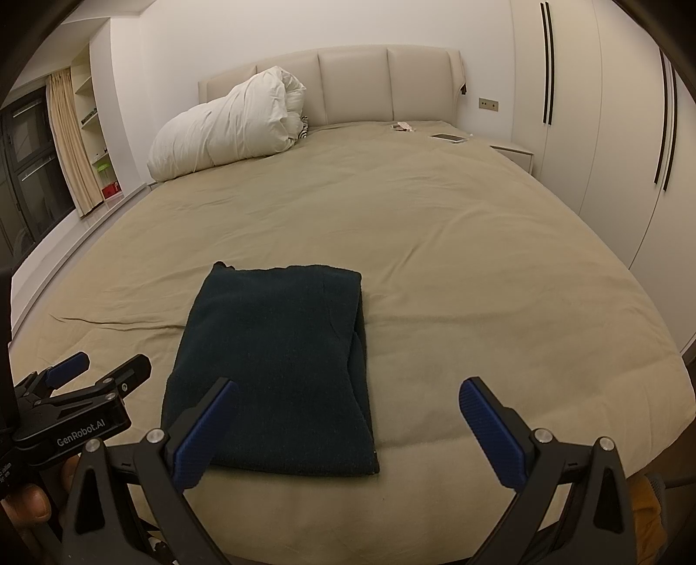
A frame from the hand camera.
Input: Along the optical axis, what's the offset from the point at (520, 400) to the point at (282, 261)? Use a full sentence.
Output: The front-to-back separation from the point at (520, 400) back to the point at (282, 261) is 22.2 centimetres.
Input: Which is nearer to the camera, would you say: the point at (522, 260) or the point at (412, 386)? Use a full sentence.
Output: Looking at the point at (522, 260) and the point at (412, 386), the camera sits closer to the point at (412, 386).
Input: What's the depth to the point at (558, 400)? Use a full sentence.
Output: Along the camera's viewing axis, the point at (558, 400) is 23.7 centimetres out.
